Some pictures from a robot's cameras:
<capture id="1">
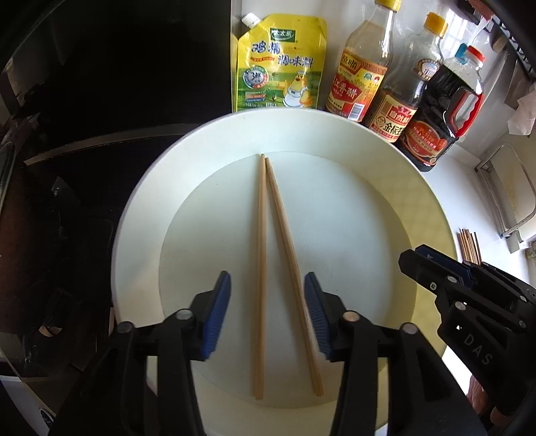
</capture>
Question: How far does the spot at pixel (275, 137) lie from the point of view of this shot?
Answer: It's about 20.7 centimetres away.

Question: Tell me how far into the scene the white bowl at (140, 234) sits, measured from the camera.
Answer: 13.7 centimetres from the camera.

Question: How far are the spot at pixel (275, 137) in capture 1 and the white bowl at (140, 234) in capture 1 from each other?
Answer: That's roughly 16.2 centimetres.

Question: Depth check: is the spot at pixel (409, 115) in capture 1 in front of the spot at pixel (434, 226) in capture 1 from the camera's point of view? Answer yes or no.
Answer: No.

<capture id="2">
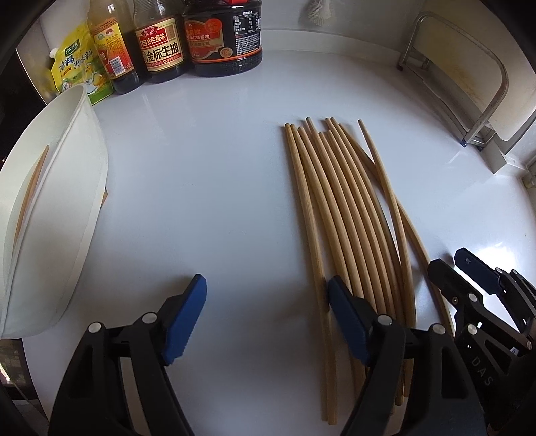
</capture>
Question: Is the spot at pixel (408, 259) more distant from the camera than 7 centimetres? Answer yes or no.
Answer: Yes.

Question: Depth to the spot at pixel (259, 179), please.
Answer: Roughly 14.9 centimetres from the viewpoint.

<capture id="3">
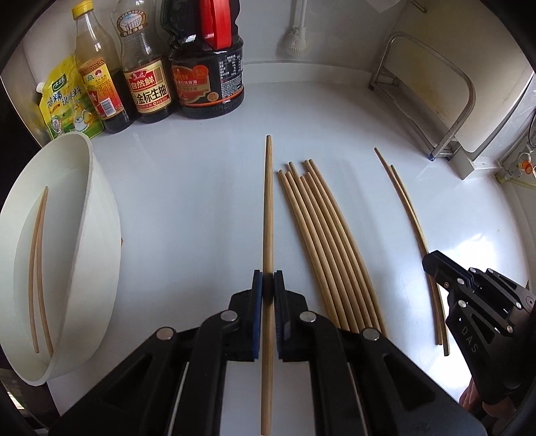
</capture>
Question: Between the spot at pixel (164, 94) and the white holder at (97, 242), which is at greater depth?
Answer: The spot at pixel (164, 94) sits farther back.

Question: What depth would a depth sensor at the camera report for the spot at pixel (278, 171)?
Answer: About 21.8 centimetres.

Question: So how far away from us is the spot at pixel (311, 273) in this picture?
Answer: Approximately 17.4 centimetres.

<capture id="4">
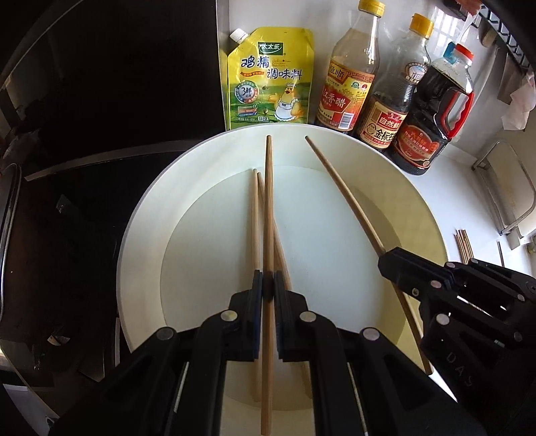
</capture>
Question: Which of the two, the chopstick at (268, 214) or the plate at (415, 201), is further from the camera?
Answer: That's the plate.

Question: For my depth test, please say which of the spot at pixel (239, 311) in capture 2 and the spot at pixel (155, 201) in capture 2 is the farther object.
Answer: The farther one is the spot at pixel (155, 201) in capture 2.

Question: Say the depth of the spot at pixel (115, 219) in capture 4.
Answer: 22.0 centimetres, roughly.

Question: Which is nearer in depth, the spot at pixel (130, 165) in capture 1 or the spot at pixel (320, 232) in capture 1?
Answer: The closer one is the spot at pixel (320, 232) in capture 1.

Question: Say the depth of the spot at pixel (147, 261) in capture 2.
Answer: Looks like 12.5 centimetres.

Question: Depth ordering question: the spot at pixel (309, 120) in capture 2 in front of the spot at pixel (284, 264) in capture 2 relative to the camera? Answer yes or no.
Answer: No.

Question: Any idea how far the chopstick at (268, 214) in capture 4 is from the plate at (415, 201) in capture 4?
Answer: It's about 15.9 centimetres.

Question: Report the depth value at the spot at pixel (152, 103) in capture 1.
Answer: Estimated at 21.7 centimetres.

